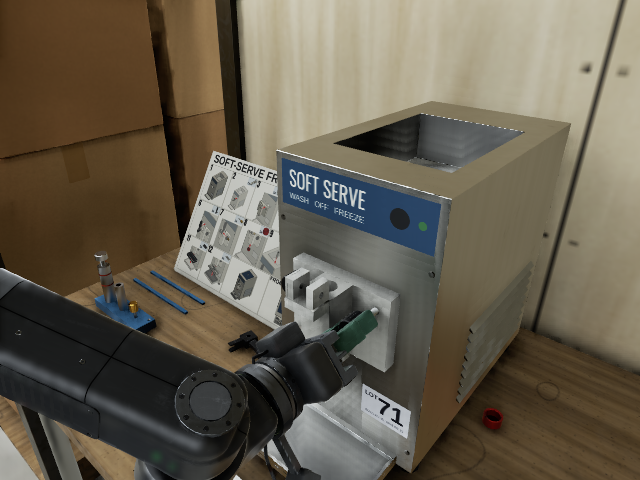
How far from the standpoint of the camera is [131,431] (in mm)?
306

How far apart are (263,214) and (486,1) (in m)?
0.575

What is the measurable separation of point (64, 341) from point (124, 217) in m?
1.097

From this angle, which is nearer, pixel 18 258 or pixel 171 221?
pixel 18 258

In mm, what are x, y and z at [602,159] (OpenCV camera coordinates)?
(470, -134, 801)

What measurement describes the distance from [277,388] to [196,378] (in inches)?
4.11

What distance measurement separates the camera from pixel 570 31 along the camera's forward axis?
76.6cm

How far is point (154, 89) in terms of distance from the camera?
4.181 ft

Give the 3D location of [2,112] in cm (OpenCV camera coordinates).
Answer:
(-67.9, -27.3, 102.9)

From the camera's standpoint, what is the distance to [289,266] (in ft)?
2.193

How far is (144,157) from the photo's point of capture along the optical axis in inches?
52.35

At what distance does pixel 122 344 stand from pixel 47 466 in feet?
3.755

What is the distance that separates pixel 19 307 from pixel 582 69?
0.833 m

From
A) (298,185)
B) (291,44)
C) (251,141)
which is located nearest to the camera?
(298,185)

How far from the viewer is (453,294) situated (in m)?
0.559

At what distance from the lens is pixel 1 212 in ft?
3.591

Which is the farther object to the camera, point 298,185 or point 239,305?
point 239,305

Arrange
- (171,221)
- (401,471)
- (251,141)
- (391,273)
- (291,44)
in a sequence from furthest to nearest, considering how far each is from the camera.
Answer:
1. (171,221)
2. (251,141)
3. (291,44)
4. (401,471)
5. (391,273)

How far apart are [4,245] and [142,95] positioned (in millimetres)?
493

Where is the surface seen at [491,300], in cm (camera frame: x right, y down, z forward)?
(24.9, 8.8, 69.9)

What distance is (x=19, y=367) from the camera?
0.300 m

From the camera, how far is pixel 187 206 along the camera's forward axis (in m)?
1.524

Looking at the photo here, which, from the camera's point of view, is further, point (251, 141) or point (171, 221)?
point (171, 221)
